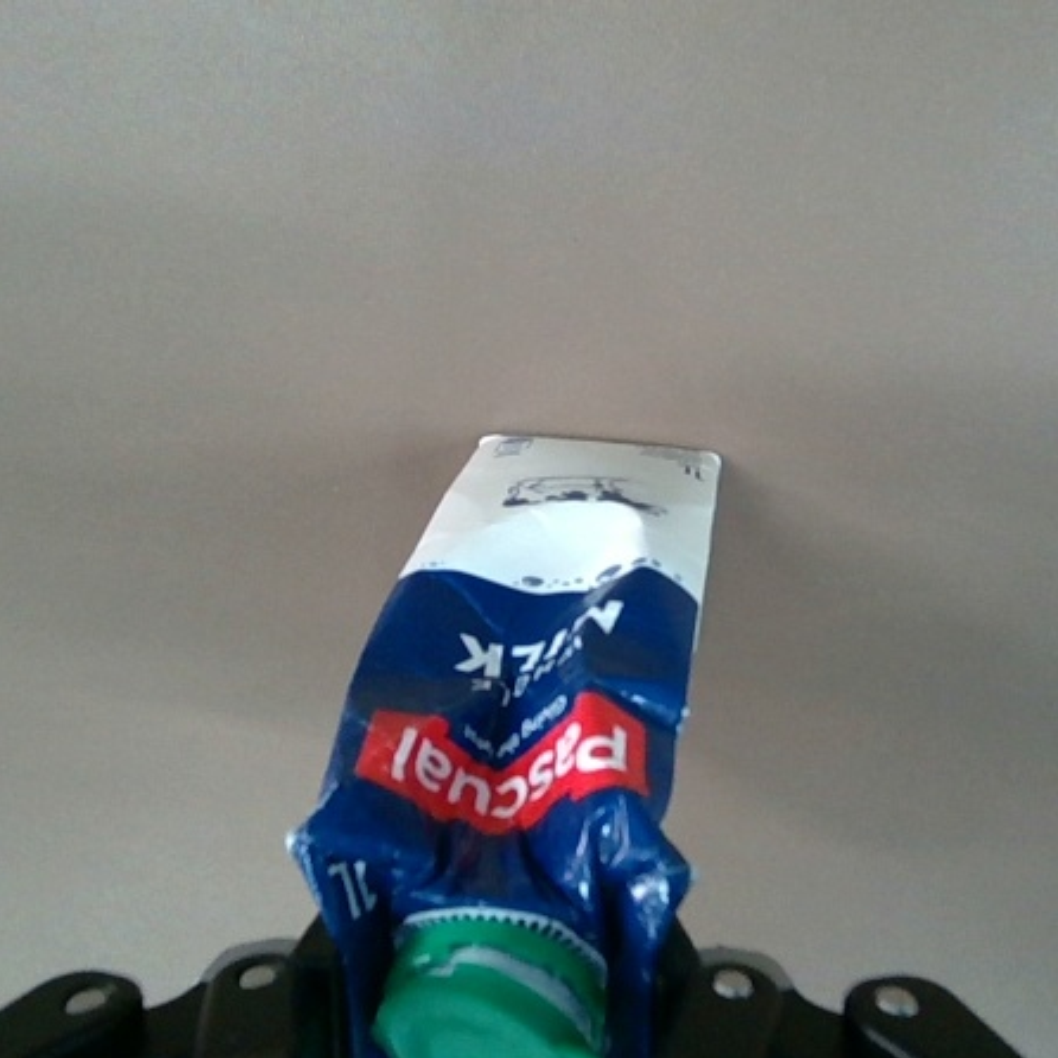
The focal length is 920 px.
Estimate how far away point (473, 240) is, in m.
0.264
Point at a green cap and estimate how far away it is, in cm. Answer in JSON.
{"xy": [489, 1018], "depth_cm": 11.0}
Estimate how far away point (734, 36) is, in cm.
23.6
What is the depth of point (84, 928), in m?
0.398
